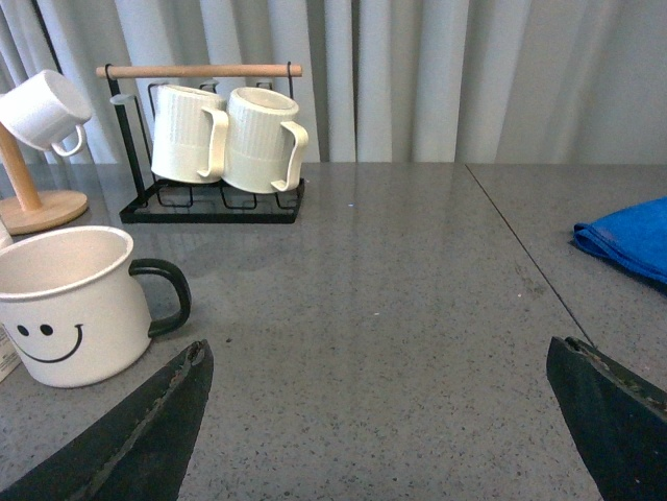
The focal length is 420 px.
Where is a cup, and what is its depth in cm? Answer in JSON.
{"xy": [75, 315], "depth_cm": 26.1}
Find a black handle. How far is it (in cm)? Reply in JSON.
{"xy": [140, 266], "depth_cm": 29.0}
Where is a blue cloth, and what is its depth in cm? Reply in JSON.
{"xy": [628, 237], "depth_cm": 42.3}
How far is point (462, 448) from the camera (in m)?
0.25
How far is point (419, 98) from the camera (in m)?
0.70
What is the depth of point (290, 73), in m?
0.48
